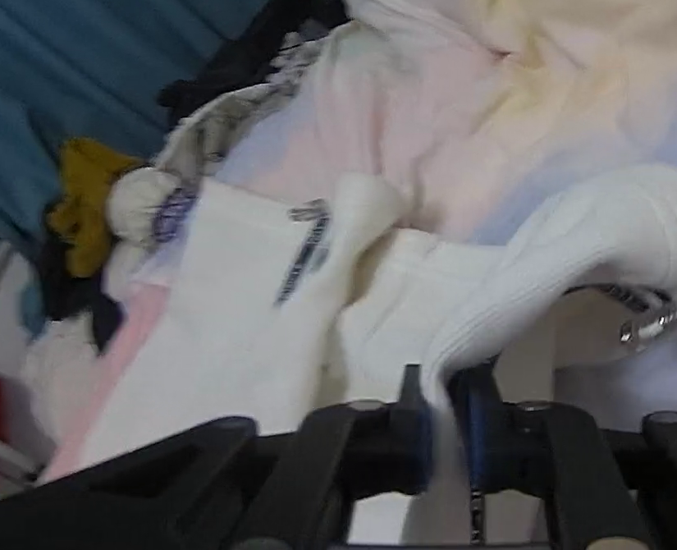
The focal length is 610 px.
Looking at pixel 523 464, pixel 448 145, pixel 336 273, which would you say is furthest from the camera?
pixel 448 145

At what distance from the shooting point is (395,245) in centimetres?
30.2

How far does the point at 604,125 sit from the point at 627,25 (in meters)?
0.054

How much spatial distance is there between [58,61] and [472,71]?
55.90 inches

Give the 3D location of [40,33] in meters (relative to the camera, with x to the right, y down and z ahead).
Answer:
(-0.829, -0.622, 1.411)

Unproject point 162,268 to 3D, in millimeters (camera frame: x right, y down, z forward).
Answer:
(-170, -5, 566)

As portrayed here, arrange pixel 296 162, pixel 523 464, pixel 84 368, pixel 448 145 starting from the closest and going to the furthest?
pixel 523 464 < pixel 448 145 < pixel 296 162 < pixel 84 368

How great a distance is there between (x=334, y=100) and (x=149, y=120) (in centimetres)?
124.7

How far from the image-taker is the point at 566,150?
0.287 m

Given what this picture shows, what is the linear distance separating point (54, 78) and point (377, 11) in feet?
4.119

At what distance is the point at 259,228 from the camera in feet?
1.481

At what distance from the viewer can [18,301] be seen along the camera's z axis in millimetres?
1415

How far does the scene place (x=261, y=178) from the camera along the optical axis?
49.4 centimetres

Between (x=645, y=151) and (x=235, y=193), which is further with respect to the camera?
(x=235, y=193)

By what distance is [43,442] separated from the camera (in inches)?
62.80

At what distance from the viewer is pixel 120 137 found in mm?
1552

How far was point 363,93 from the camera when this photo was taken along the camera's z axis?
45.6cm

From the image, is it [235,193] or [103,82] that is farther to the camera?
[103,82]

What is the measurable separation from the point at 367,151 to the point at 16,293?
1495 mm

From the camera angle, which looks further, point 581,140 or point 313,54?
point 313,54

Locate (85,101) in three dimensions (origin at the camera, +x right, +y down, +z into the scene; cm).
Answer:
(-69.6, -44.8, 149.8)

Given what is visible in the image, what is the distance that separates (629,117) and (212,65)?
141.6cm

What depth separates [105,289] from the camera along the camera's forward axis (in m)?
1.150
